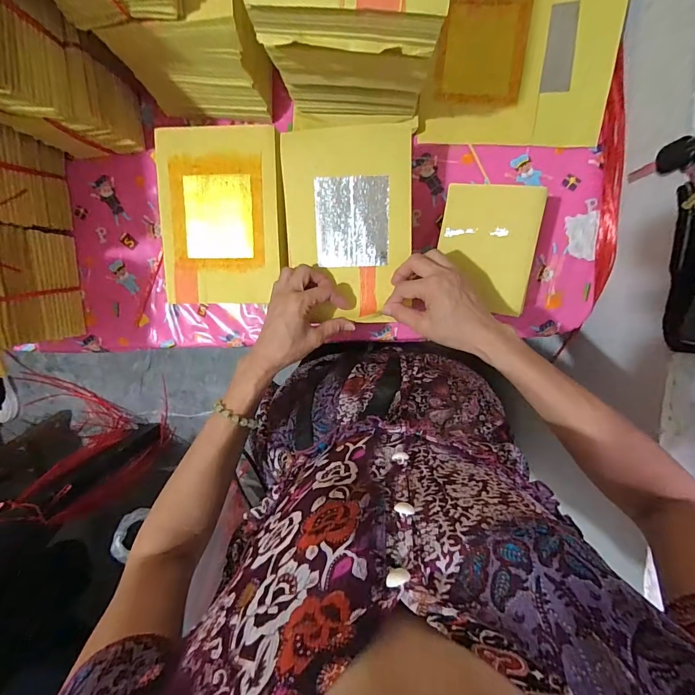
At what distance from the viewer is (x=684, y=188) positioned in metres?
0.398

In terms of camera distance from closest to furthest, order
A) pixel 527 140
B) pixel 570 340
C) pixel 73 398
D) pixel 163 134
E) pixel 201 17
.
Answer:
pixel 201 17, pixel 163 134, pixel 527 140, pixel 570 340, pixel 73 398

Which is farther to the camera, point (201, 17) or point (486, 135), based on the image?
point (486, 135)

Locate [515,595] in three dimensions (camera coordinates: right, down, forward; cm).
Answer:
(8.3, 12.2, 18.3)

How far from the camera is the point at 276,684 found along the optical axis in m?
0.161

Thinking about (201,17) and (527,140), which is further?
(527,140)

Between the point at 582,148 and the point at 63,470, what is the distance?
1500 millimetres

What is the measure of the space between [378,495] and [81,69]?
1.875ft

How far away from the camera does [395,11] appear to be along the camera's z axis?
29.2 cm

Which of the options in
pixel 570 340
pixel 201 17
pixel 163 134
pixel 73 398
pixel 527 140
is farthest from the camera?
pixel 73 398

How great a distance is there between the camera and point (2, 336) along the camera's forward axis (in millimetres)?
490

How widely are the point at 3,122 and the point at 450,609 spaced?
0.679 m

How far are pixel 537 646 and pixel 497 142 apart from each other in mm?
580

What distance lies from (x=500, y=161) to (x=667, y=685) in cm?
57.2

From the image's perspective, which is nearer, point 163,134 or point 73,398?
point 163,134

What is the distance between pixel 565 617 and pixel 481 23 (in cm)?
66.4

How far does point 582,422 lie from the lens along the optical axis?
1.147ft

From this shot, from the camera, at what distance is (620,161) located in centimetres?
51.1

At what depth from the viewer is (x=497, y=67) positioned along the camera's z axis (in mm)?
516

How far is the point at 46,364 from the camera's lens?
1.438m

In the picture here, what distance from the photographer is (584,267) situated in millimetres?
551

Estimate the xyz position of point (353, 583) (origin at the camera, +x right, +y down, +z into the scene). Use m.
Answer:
(0.003, 0.124, 0.195)

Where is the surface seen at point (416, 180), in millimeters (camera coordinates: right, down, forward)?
(102, -248, 552)
